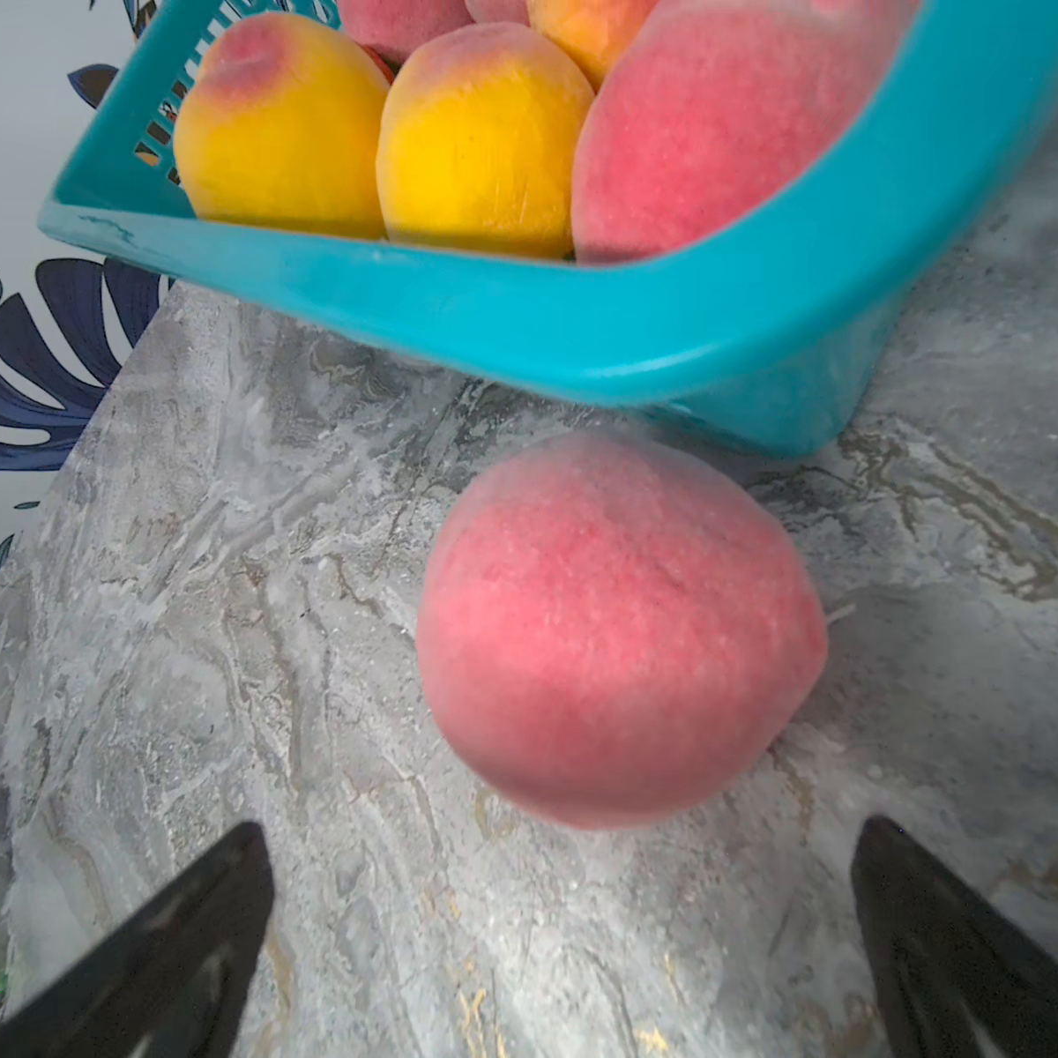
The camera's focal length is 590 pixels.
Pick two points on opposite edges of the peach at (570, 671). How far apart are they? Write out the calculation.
True size ~ 6.7 cm
Endpoints: (481, 776), (733, 482)
Apparent size = sqrt((733 - 481)**2 + (776 - 482)**2) = 387 px
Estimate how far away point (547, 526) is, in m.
0.097
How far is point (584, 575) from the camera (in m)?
0.093
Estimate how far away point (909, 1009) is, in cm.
8.3
